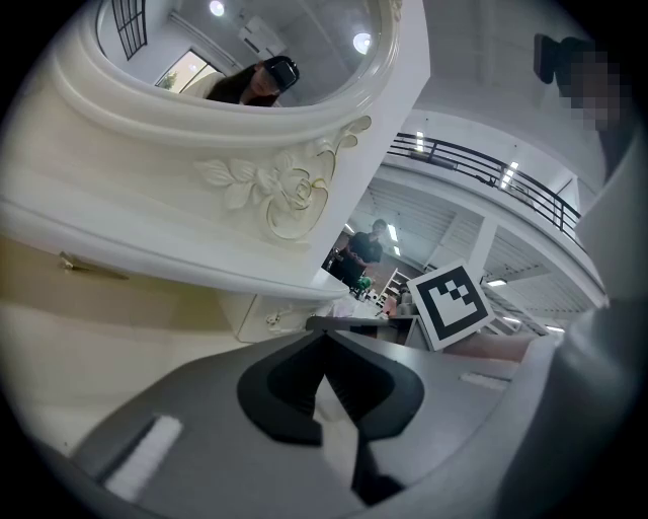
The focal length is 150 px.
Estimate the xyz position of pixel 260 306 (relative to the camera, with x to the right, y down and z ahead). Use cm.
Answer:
(-6.5, 4.9, 14.5)

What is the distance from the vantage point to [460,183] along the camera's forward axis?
5.595 feet

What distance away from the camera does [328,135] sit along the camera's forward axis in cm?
21.7

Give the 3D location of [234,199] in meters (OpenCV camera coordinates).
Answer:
(-0.118, -0.077, 0.175)

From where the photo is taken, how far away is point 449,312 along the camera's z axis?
10.3 centimetres

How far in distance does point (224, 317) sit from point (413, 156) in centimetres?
352.7

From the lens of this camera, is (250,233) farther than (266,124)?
Yes

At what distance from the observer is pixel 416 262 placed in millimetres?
4263

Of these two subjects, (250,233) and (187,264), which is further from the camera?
(250,233)

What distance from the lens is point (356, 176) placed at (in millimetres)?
396

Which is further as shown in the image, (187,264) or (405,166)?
(405,166)

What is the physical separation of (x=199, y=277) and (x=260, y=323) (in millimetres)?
99

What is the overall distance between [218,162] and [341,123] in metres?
0.211

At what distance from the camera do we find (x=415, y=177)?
2.107 metres

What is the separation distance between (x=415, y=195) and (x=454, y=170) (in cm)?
89.1

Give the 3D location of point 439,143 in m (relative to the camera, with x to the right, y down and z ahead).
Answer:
(2.263, -2.268, 2.154)

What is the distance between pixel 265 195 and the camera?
202 mm

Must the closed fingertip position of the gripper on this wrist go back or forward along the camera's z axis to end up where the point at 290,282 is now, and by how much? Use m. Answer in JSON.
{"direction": "forward", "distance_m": 0.029}

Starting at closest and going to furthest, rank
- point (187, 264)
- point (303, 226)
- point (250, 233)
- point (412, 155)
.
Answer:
point (187, 264) → point (250, 233) → point (303, 226) → point (412, 155)

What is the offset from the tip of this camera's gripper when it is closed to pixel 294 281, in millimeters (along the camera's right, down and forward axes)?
(-39, -31, 40)

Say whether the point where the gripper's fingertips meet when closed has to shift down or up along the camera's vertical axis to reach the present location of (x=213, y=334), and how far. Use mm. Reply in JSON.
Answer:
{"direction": "down", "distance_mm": 27}

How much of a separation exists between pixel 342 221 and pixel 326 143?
26.0cm

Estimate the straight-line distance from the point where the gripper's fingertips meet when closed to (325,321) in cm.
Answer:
6.2

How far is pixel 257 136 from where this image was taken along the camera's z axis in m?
0.142

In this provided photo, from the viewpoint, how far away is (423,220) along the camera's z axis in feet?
9.861

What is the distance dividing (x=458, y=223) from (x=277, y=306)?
3246mm

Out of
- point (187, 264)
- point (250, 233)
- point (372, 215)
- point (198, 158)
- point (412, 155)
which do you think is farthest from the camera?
point (372, 215)
